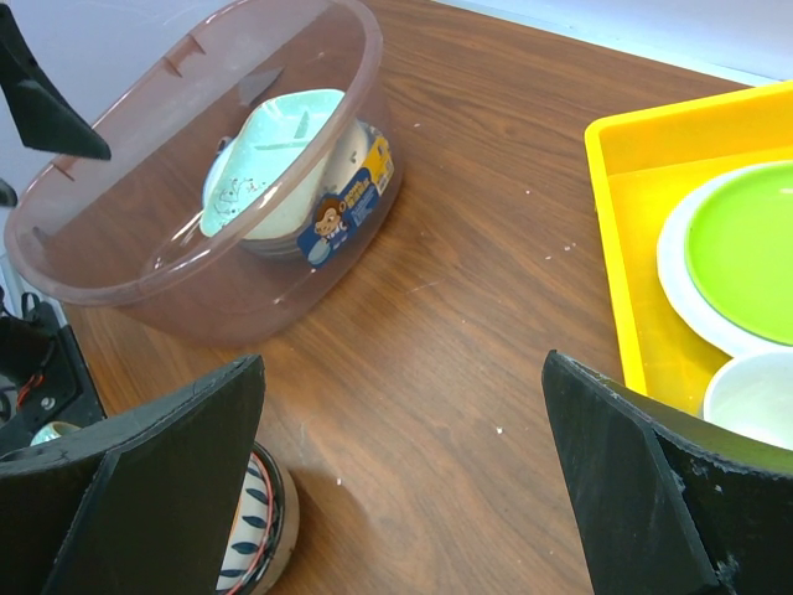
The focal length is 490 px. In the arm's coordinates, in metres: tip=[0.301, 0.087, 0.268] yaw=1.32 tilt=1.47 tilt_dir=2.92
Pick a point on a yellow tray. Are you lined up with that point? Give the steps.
Yellow tray: pixel (651, 155)
Going straight down, the gripper lands at: (517, 516)
Gap right in the picture ≈ 0.164 m
Gap up in the picture ≈ 0.291 m
Picture right, in the arm's axes = (cos(yaw), sin(yaw)) = (cos(1.32), sin(1.32)) = (0.248, 0.969)
Picture up, in the arm's axes = (-sin(yaw), cos(yaw)) = (-0.969, 0.248)
Move = gap right × picture right + gap up × picture up = 0.164 × (0.248, 0.969) + 0.291 × (-0.969, 0.248) = (-0.241, 0.231) m
Goal = tip + move = (0.301, 0.087) + (-0.241, 0.231) = (0.060, 0.318) m
Distance to move = √((-0.241)² + 0.231²) = 0.334 m
Lined up (within 0.02 m)? 0.334 ≥ 0.02, so no
